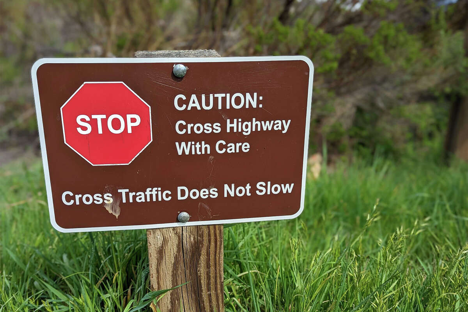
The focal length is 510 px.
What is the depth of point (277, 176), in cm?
61.1
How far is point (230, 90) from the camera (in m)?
0.574
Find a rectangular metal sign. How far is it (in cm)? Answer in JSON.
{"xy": [171, 140], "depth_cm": 57.9}
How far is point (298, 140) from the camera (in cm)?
60.4
